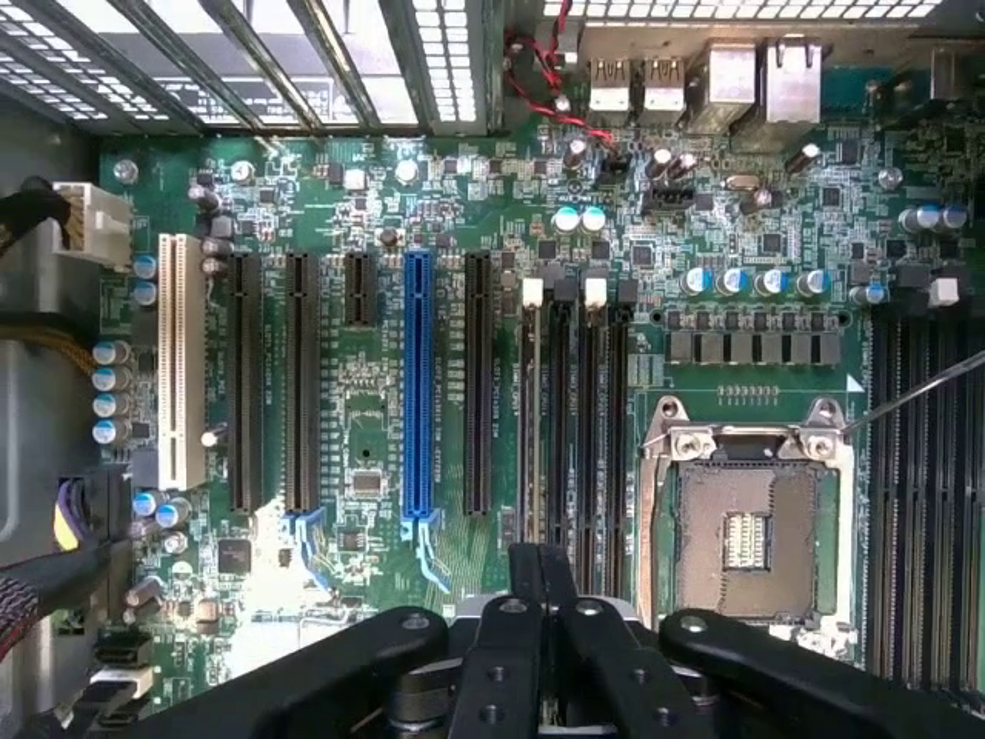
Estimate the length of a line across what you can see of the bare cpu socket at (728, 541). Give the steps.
Physical size ≈ 4.8 cm
Endpoints: (680, 540), (814, 543)
Size in the image = √((814 − 680)² + (543 − 540)²) = 134 px
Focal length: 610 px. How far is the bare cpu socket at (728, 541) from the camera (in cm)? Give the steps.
Distance = focal length × physical size ÷ size in the image = 610 × 4.8 ÷ 134 = 21.9 cm
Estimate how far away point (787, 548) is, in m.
0.214
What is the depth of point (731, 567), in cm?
21.3
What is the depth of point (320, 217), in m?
0.215
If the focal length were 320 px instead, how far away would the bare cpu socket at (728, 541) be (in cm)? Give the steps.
Distance = focal length × physical size ÷ size in the image = 320 × 4.8 ÷ 134 = 11.5 cm
